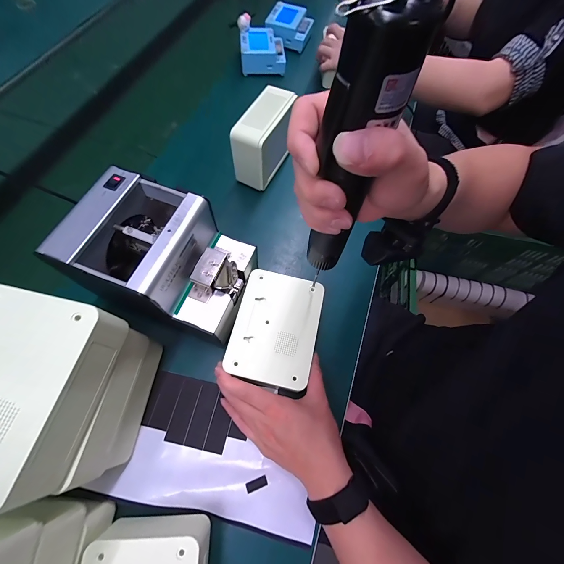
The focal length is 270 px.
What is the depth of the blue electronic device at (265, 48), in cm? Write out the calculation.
Opposite edges: (262, 27), (262, 75)
True size ≈ 11.0 cm
Size in pixels = 75 − 27 = 48 px
Depth = focal length × true size / size in pixels = 270 × 11.0 / 48 = 61.9 cm
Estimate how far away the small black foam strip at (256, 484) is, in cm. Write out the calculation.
Opposite edges: (246, 489), (267, 479)
True size ≈ 2.6 cm
Size in pixels = √((267 − 246)² + (489 − 479)²) = 23 px
Depth = focal length × true size / size in pixels = 270 × 2.6 / 23 = 30.5 cm
